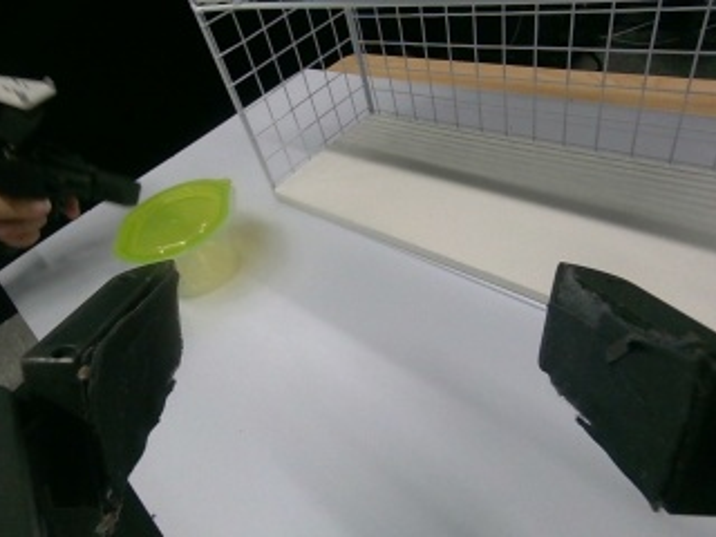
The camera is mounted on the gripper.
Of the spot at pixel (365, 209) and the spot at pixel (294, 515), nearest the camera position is the spot at pixel (294, 515).
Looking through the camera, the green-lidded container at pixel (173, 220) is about 39.5 centimetres away.
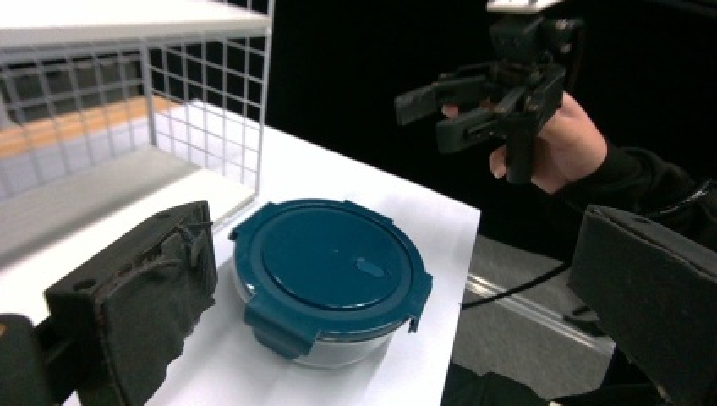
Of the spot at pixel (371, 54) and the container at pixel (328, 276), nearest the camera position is the container at pixel (328, 276).
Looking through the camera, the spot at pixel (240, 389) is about 25.1 centimetres away.
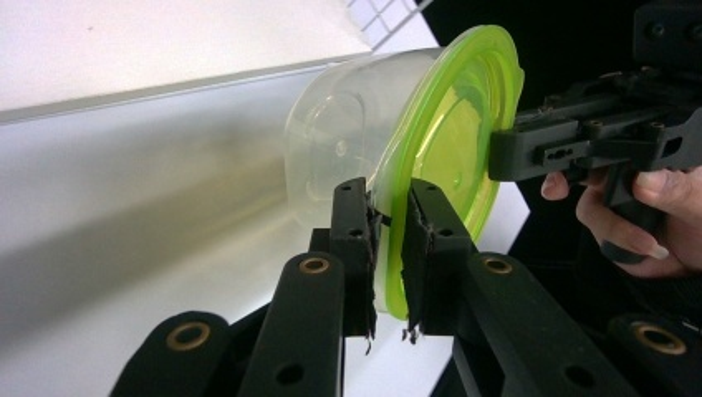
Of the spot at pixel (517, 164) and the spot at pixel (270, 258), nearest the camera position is the spot at pixel (517, 164).
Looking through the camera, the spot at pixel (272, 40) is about 25.2 centimetres away.
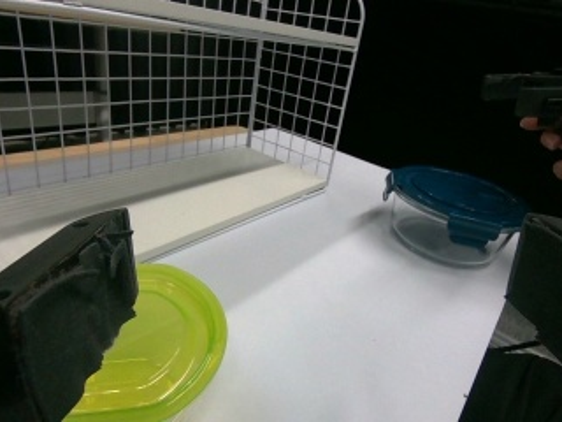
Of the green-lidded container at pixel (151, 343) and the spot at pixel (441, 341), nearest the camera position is the green-lidded container at pixel (151, 343).
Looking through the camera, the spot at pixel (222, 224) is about 38.5 centimetres away.
